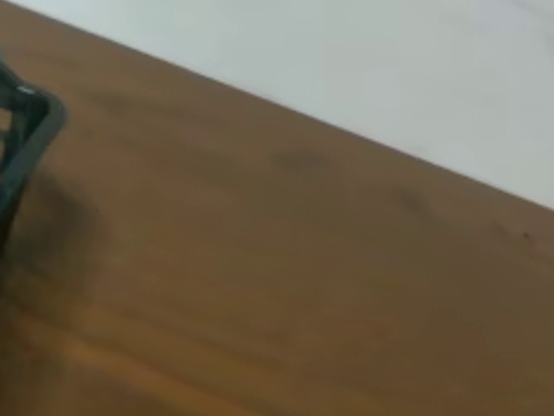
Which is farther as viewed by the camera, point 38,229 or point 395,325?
point 395,325

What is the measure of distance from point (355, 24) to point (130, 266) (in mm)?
279

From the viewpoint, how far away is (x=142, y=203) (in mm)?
436

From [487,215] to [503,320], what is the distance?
0.13 metres

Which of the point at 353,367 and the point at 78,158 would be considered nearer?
the point at 353,367

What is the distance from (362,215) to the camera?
0.52 metres

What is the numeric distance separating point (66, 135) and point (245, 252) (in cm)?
13.6

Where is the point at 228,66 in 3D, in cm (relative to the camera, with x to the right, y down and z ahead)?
(-3.8, -11.1, 59.6)

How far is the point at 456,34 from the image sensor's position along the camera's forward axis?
0.56 meters

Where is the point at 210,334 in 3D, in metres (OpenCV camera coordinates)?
(-0.033, 0.061, 0.368)

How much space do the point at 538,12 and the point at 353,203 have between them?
0.637 feet

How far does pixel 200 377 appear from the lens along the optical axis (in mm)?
343

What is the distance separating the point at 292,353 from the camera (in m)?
0.38

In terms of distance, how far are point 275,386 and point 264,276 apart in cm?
8.1

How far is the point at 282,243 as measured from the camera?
1.497ft

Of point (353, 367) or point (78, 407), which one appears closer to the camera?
point (78, 407)

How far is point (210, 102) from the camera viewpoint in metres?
0.58

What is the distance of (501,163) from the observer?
616 millimetres

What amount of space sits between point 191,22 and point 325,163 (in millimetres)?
150

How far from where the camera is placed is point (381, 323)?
42.7 centimetres

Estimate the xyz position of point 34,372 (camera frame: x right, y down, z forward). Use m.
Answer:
(-0.100, 0.067, 0.310)

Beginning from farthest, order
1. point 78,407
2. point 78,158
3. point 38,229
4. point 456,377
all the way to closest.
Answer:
point 78,158 → point 456,377 → point 38,229 → point 78,407

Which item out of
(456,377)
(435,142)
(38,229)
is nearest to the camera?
(38,229)
